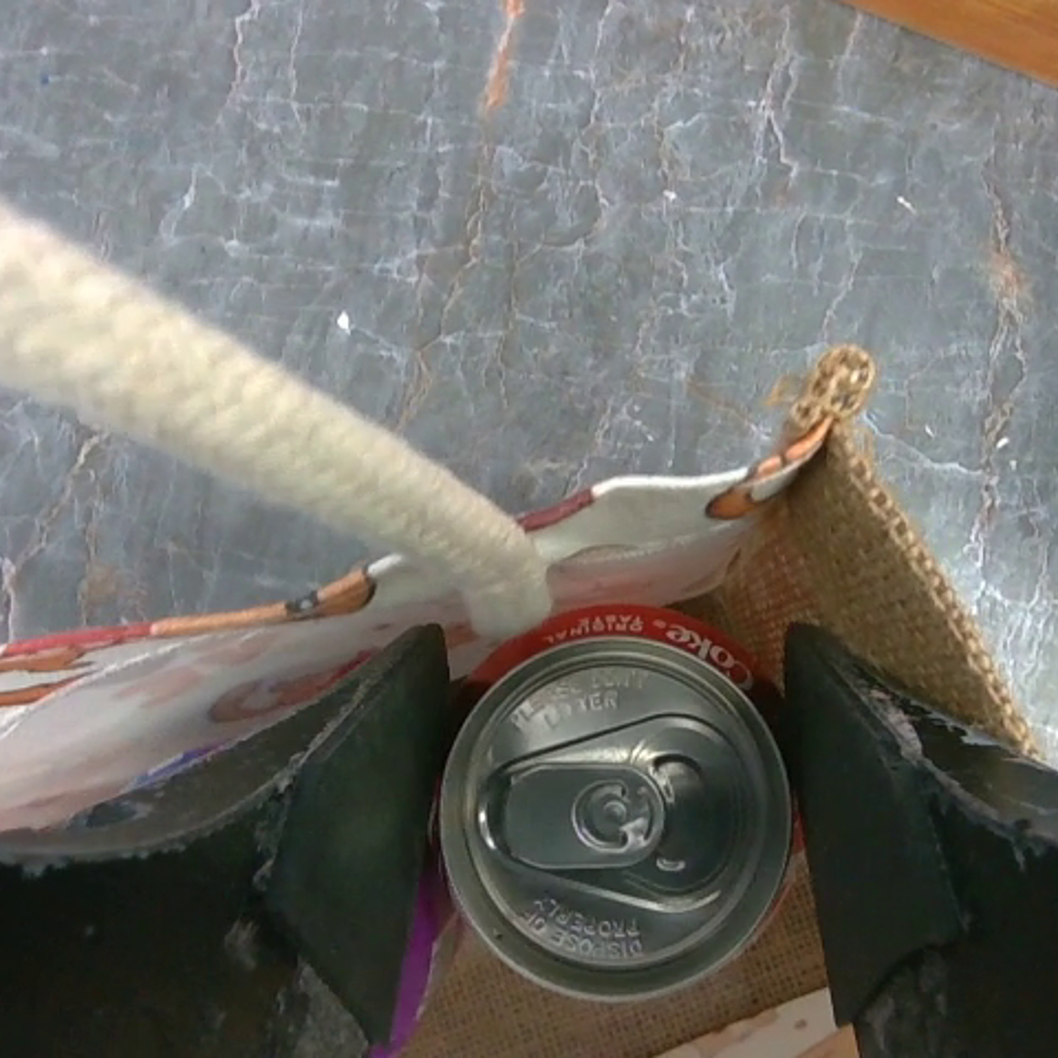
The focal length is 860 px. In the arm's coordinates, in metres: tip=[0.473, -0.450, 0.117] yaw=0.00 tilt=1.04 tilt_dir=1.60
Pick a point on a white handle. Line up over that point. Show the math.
White handle: pixel (7, 298)
Where the gripper would land: (612, 638)
Gap right in the image ≈ -0.029 m
Gap up in the image ≈ 0.017 m
Image right, in the arm's axes = (cos(yaw), sin(yaw)) = (cos(0.00), sin(0.00)) = (1.000, 0.000)
Image up, in the arm's axes = (-sin(yaw), cos(yaw)) = (0.000, 1.000)
Move = gap right · image right + gap up · image up = -0.029 · (1.000, 0.000) + 0.017 · (0.000, 1.000) = (-0.029, 0.017) m
New position = tip + move = (0.473, -0.450) + (-0.029, 0.017) = (0.444, -0.433) m
Length of the move = √((-0.029)² + 0.017²) = 0.034 m
Lined up to begin with (within 0.02 m)? 0.034 ≥ 0.02, so no
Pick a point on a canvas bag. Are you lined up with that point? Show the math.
Canvas bag: pixel (27, 732)
Where the gripper would land: (612, 638)
Gap right in the image ≈ -0.089 m
Gap up in the image ≈ -0.014 m
Image right, in the arm's axes = (cos(yaw), sin(yaw)) = (cos(0.00), sin(0.00)) = (1.000, 0.000)
Image up, in the arm's axes = (-sin(yaw), cos(yaw)) = (0.000, 1.000)
Move = gap right · image right + gap up · image up = -0.089 · (1.000, 0.000) + (-0.014) · (0.000, 1.000) = (-0.089, -0.014) m
New position = tip + move = (0.473, -0.450) + (-0.089, -0.014) = (0.384, -0.464) m
Length of the move = √((-0.089)² + (-0.014)²) = 0.090 m
Lined up (within 0.02 m)? 0.090 ≥ 0.02, so no
